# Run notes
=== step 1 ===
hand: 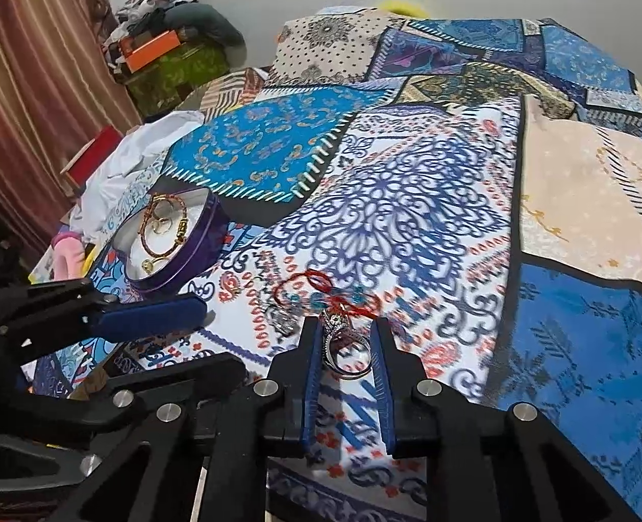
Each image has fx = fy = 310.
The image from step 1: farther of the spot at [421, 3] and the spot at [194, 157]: The spot at [421, 3]
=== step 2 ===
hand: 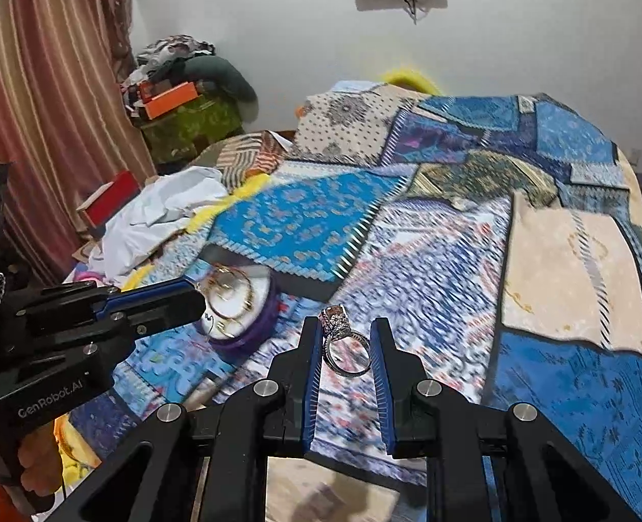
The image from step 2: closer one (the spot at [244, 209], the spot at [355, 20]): The spot at [244, 209]
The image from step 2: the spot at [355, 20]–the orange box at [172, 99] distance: 97.0 cm
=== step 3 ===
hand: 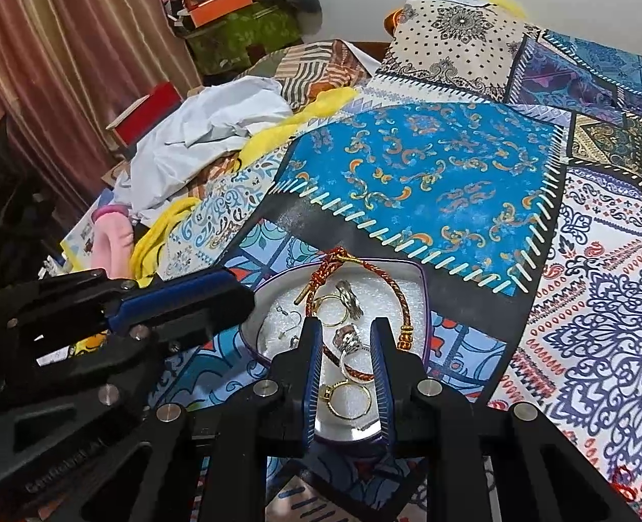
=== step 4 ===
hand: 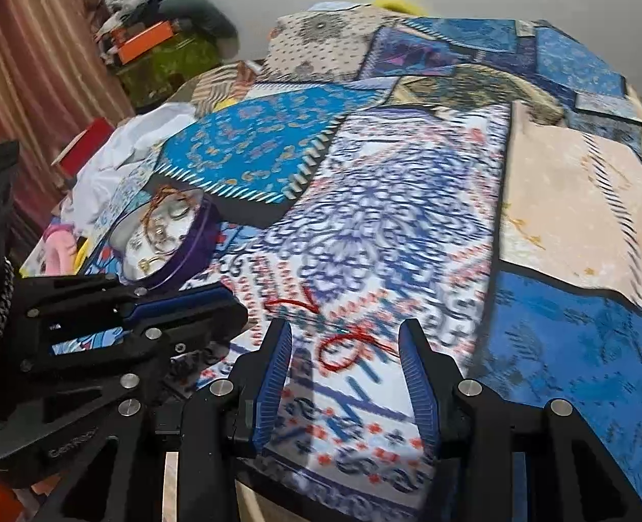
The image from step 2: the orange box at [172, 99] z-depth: 132.2 cm
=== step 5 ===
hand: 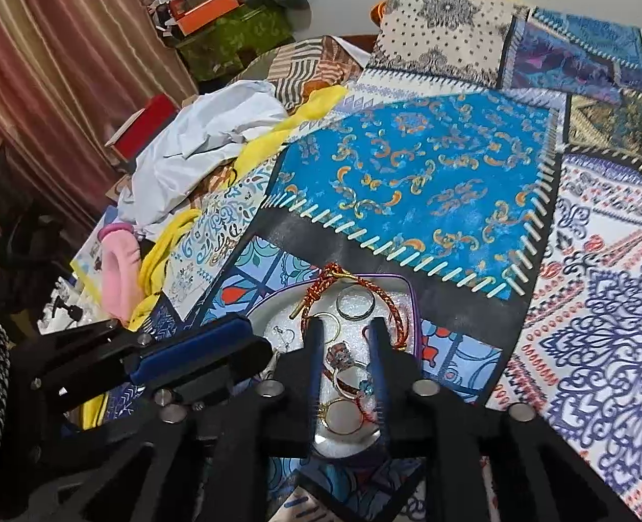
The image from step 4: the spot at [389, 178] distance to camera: 18.1 cm
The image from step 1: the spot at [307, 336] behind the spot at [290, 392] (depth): 2.6 cm
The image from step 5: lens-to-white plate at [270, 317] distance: 17.6 cm
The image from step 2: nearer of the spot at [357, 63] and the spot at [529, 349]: The spot at [529, 349]
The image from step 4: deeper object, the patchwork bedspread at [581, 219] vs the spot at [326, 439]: The patchwork bedspread at [581, 219]
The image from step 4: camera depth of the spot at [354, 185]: 18.5 cm
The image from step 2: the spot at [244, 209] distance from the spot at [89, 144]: 167.6 cm
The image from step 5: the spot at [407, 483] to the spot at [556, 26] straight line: 67.7 cm
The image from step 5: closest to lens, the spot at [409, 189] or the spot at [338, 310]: The spot at [338, 310]
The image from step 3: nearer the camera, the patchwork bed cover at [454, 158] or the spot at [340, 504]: The spot at [340, 504]
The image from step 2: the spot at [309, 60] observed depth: 139.3 cm
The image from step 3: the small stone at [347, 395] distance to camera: 13.7 cm
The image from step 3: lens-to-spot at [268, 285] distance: 17.2 cm
